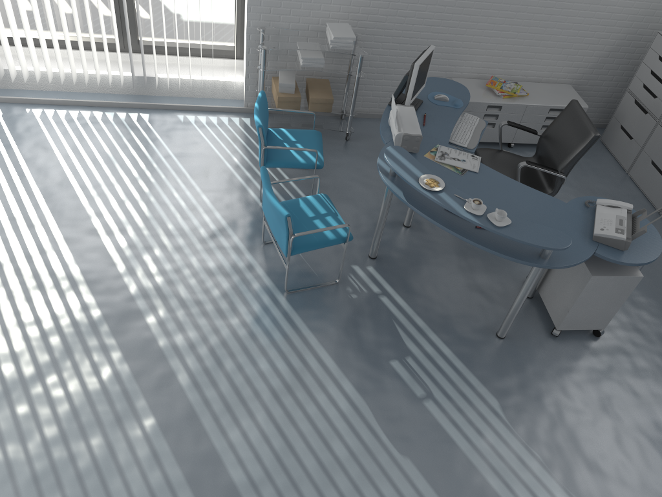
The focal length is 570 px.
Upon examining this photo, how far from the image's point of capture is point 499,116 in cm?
527

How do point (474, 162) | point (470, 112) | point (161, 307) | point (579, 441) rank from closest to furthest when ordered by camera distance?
point (579, 441) → point (161, 307) → point (474, 162) → point (470, 112)

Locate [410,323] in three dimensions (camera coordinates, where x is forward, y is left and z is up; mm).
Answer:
(3814, -531, -501)

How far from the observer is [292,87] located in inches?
192

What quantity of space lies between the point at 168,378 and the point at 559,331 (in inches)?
100

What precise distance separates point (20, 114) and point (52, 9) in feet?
3.35

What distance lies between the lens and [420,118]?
13.9ft

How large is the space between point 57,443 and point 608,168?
5126mm

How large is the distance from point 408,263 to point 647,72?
3048 mm

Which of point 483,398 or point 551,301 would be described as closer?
point 483,398

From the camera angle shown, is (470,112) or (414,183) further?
(470,112)

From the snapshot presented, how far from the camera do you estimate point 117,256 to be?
3907 mm

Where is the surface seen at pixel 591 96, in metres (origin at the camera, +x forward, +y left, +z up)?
(5.81, -2.64, 1.54)

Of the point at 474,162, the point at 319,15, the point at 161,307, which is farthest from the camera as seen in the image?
the point at 319,15

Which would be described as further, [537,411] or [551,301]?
[551,301]

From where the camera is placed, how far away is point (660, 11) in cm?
525

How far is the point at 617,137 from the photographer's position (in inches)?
221

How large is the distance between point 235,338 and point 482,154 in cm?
245

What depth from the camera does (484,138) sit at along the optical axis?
5431mm

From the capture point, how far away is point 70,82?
5204 mm

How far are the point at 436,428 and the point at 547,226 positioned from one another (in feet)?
4.59

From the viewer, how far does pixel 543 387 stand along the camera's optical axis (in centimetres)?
358

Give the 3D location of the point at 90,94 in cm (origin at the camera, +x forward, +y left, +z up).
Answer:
(527, 221, 141)
